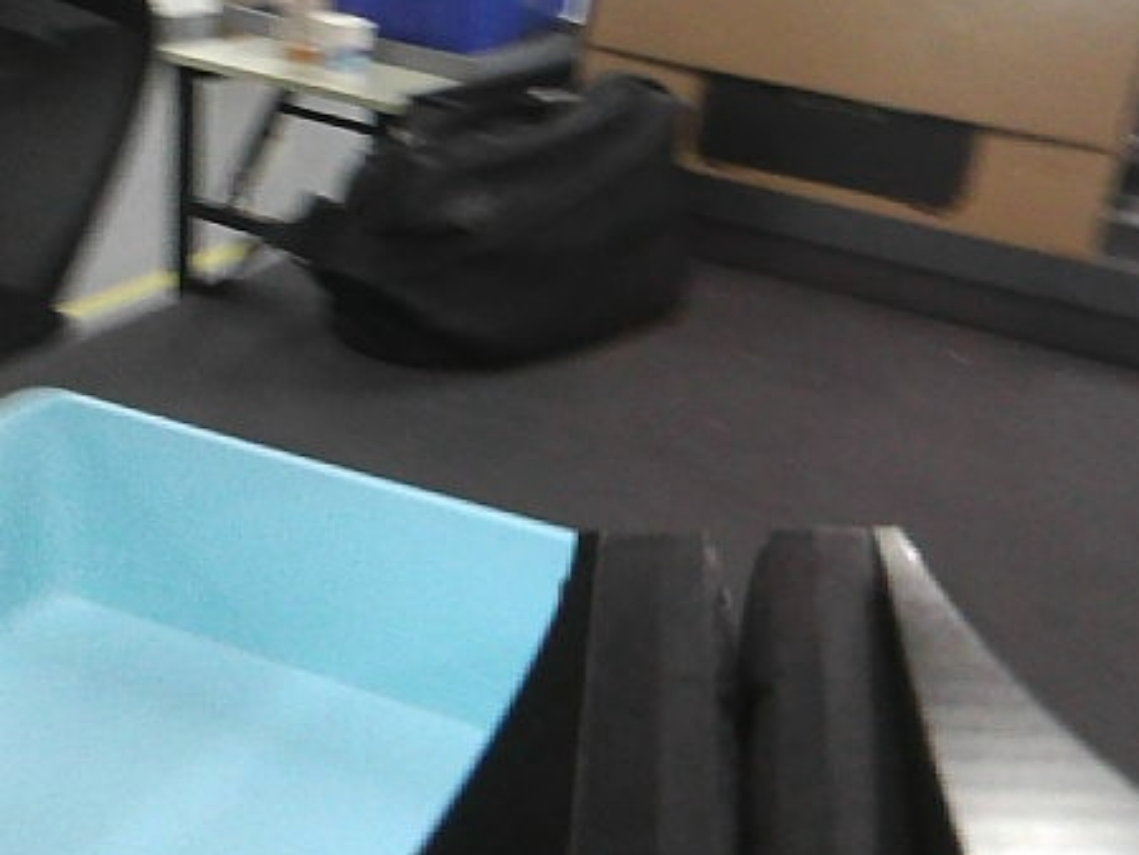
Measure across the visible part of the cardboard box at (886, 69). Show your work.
Actual size: about 46.9 cm
Endpoints: (594, 6), (1137, 124)
Size in the image = sqrt((1137 - 594)^2 + (124 - 6)^2) = 556 px
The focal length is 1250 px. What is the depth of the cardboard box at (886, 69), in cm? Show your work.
Distance from the camera = focal length * actual size / size in the image = 1250 * 46.9 / 556 = 105.4 cm
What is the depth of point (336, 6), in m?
1.82
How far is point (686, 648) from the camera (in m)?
0.09
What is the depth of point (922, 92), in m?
1.03
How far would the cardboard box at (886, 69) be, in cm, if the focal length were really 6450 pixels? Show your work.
Distance from the camera = focal length * actual size / size in the image = 6450 * 46.9 / 556 = 544.1 cm
